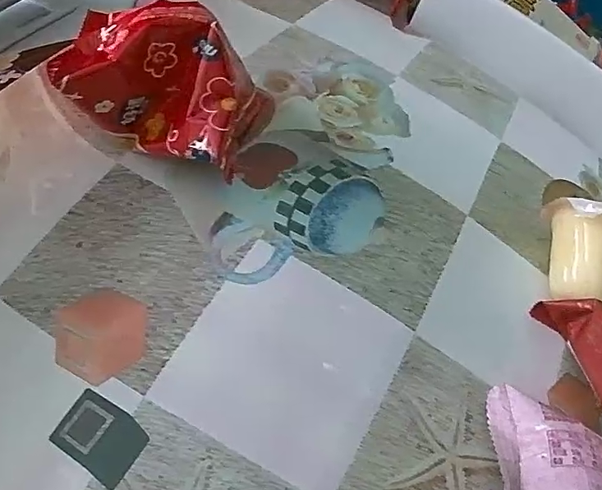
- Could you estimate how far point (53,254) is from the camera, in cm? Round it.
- roughly 15 centimeters
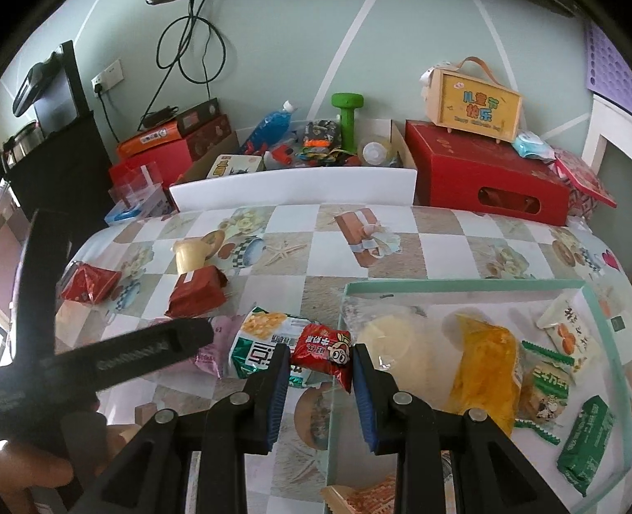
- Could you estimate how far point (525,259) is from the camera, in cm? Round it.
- roughly 24 centimeters
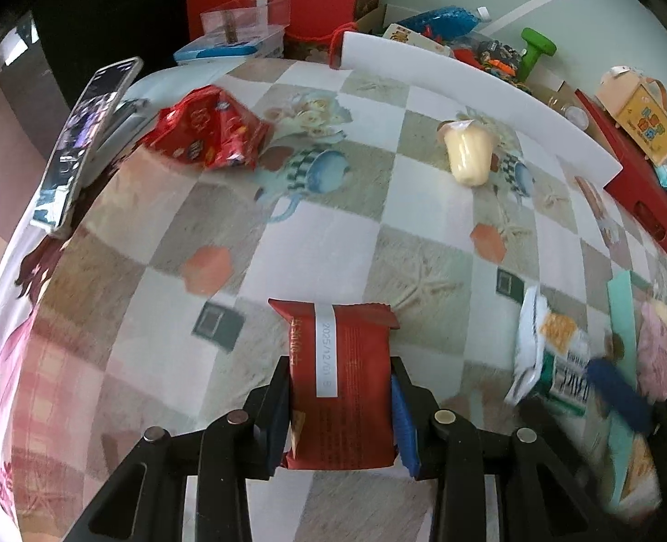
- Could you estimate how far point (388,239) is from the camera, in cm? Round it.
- roughly 16 centimeters
